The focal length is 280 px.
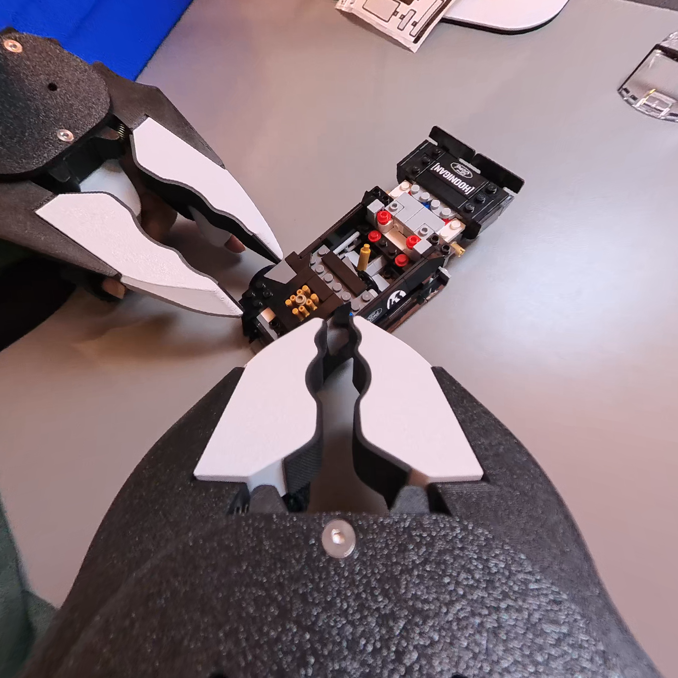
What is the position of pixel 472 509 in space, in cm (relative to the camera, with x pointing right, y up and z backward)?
(2.7, -3.4, -5.7)

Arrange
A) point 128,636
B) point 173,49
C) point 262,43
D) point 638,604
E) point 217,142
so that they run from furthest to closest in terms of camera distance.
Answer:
point 173,49 > point 262,43 > point 217,142 > point 638,604 > point 128,636

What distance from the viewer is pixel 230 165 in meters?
0.236

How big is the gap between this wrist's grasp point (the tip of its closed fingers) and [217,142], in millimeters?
219

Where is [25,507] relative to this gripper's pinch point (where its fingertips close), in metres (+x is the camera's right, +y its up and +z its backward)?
(-0.208, -0.121, -0.045)

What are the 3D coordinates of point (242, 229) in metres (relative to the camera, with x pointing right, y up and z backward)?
(-0.053, 0.060, -0.156)

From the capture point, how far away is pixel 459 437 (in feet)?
0.235

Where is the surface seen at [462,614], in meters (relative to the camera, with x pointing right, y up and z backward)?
(0.018, -0.040, -0.041)

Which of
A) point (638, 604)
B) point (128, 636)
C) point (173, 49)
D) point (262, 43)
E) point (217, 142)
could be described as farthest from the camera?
point (173, 49)

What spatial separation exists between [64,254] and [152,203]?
0.256ft

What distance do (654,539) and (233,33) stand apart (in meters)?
0.487

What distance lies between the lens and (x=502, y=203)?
150mm

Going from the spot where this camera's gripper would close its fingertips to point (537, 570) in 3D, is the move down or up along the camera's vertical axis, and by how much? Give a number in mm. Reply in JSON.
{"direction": "down", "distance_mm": 46}

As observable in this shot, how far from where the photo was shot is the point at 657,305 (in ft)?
0.481

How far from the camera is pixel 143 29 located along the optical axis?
28.2cm

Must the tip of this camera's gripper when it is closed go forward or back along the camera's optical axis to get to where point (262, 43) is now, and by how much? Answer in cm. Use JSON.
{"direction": "forward", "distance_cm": 12.6}

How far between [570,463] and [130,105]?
278mm

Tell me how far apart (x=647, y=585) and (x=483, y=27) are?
1.182 ft

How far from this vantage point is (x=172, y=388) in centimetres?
19.1

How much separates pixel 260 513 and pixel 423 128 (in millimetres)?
253

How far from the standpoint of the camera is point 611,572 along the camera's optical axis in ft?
0.403

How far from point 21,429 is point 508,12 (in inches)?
18.73

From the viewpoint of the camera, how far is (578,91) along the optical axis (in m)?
0.189

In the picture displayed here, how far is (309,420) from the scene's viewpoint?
0.076m

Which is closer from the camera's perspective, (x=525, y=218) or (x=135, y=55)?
(x=525, y=218)

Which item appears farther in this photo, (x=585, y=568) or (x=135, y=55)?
(x=135, y=55)

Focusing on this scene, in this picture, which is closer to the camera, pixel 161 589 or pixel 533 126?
pixel 161 589
